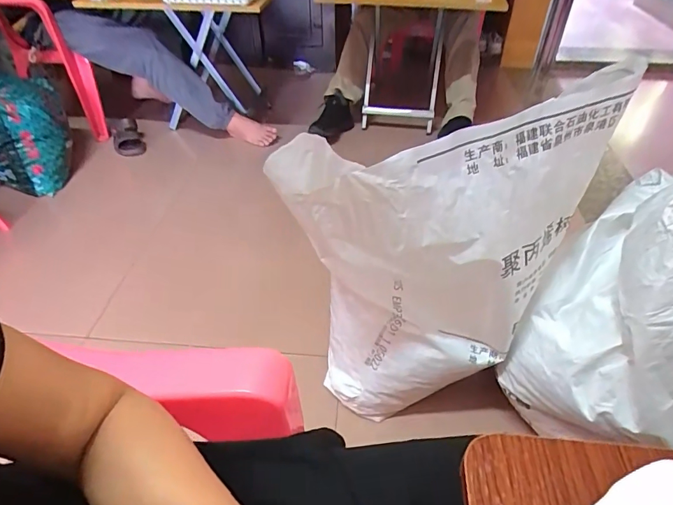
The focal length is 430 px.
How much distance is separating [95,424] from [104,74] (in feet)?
6.812

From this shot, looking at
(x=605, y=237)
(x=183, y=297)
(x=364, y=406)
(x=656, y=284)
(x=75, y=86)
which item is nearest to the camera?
(x=656, y=284)

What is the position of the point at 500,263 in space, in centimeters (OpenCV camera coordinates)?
(21.9, 1.5, 57.7)

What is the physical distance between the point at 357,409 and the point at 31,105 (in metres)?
1.318

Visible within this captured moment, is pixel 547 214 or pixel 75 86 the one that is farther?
pixel 75 86

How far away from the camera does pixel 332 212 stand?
1.739 feet

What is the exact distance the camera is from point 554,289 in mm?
695

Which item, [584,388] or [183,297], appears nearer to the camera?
[584,388]

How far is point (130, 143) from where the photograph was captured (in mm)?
1584

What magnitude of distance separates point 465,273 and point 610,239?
25.8cm

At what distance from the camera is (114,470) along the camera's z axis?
0.260 m

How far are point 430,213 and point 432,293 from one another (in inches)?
7.04

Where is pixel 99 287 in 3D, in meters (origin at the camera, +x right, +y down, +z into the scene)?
(-1.016, 0.149, 1.864)

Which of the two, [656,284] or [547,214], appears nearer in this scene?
[656,284]

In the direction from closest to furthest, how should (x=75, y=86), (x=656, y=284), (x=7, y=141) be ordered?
(x=656, y=284) < (x=7, y=141) < (x=75, y=86)

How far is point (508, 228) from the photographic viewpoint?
56.1 centimetres

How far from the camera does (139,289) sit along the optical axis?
6.098ft

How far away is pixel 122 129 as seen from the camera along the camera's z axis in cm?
160.3

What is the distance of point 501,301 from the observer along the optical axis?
63.9 centimetres

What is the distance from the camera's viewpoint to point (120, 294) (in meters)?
1.868

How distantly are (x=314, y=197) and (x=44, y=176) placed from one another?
4.120ft

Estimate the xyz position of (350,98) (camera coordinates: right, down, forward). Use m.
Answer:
(0.058, -0.620, 1.742)

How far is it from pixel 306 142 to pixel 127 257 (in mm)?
1533
